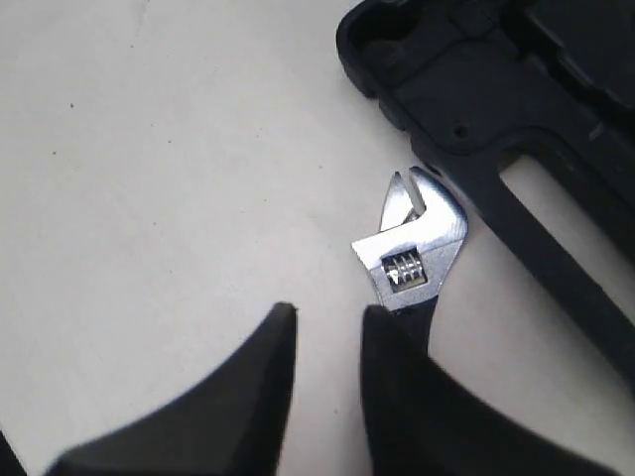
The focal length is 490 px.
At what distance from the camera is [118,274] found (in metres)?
0.231

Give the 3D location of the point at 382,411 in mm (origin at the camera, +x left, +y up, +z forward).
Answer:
(-12, -35, 88)

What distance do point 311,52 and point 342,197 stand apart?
7.8 centimetres

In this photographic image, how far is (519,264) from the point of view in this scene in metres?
0.209

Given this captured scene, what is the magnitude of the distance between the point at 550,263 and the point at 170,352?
0.166 m

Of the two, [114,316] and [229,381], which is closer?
[229,381]

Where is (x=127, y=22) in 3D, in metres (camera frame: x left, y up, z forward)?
(0.099, 0.102, 0.258)

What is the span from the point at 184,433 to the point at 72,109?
0.232 meters

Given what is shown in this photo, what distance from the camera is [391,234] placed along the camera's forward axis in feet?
0.717

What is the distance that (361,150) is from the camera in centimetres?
23.2

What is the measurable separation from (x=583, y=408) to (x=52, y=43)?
0.996 feet

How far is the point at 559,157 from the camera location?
0.203 meters

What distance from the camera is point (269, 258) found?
0.738 ft

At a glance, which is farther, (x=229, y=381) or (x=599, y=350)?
(x=599, y=350)

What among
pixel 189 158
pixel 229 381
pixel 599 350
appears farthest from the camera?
pixel 189 158

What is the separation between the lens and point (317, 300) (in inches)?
8.59

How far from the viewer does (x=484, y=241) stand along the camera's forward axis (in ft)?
0.701
